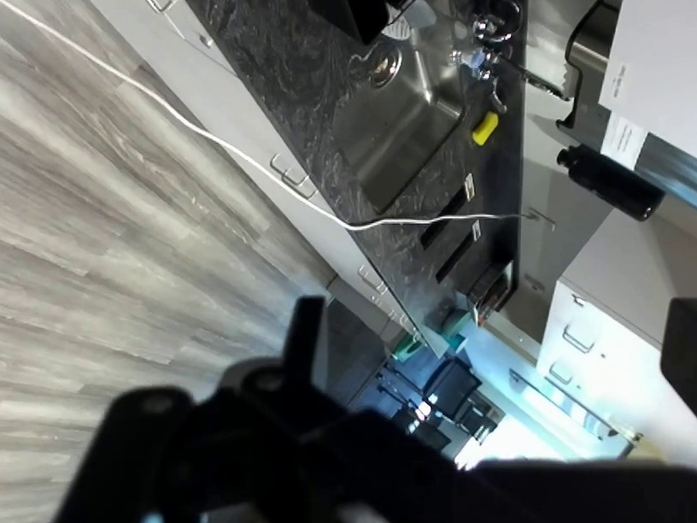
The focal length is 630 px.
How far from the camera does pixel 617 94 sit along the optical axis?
2.942 feet

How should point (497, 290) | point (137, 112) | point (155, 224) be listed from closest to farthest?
point (137, 112) → point (155, 224) → point (497, 290)

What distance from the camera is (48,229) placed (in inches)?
81.28

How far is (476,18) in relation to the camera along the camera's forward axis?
120.4 centimetres

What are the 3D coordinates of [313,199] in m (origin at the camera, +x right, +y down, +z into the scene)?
(-0.085, -0.152, 1.530)

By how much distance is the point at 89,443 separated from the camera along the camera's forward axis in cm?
309.2

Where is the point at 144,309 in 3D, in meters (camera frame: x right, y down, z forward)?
(-0.880, 0.208, 2.764)

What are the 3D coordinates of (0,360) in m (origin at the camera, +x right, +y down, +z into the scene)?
(-1.224, 0.347, 2.276)

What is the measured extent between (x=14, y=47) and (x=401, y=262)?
1.314 meters

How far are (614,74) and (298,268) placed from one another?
2.910 meters

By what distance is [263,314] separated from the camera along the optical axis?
3693 mm

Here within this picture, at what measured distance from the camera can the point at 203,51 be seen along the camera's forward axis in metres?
1.053

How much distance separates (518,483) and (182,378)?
3517 mm

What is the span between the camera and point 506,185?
8.496ft

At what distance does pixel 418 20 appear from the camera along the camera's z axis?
3.445 feet

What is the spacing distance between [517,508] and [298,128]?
1.189m

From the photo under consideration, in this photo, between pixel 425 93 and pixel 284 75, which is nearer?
pixel 284 75

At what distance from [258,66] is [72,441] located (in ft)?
8.259

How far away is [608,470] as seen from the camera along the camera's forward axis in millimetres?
94

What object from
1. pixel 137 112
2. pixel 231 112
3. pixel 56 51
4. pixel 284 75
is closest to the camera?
pixel 284 75

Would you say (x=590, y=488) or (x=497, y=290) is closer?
(x=590, y=488)

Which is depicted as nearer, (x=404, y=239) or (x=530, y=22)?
(x=530, y=22)

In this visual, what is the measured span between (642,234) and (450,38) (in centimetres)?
100.8
